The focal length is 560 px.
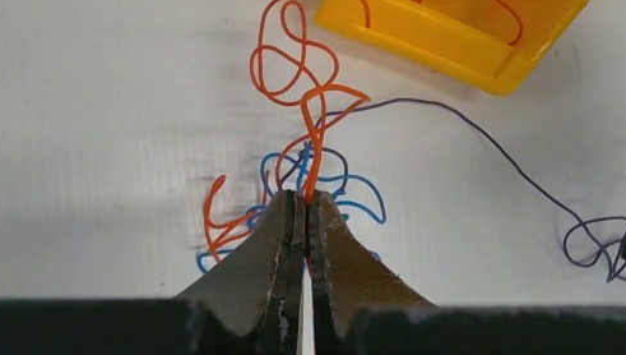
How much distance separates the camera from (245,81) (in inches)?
11.08

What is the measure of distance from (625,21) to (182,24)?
308 mm

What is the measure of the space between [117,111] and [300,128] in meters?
0.09

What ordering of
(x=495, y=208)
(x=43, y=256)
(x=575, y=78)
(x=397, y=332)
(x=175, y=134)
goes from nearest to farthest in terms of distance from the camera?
(x=397, y=332) < (x=43, y=256) < (x=175, y=134) < (x=495, y=208) < (x=575, y=78)

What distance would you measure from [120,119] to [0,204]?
6.3 centimetres

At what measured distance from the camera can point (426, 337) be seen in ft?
0.10

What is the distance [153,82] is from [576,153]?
0.27m

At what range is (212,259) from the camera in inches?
10.70

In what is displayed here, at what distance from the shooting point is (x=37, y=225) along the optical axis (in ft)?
0.81

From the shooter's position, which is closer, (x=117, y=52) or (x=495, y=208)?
(x=117, y=52)

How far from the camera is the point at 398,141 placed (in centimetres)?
31.0

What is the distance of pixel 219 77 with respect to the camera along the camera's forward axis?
0.28 meters

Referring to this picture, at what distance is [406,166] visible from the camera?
31.0 cm

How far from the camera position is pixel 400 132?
0.31 metres

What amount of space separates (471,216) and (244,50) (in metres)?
0.16

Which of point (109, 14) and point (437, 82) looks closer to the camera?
point (109, 14)

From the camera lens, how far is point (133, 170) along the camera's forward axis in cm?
26.1

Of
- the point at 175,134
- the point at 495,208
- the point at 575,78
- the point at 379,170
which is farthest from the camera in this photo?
the point at 575,78

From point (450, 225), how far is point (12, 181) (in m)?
0.23

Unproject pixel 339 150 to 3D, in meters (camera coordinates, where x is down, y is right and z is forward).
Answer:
(-0.015, 0.014, 0.297)

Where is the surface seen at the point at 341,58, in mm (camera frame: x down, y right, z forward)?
(-67, 15, 300)

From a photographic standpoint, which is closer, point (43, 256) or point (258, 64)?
point (43, 256)

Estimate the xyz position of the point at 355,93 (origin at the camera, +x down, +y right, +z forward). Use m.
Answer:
(-0.047, 0.023, 0.302)
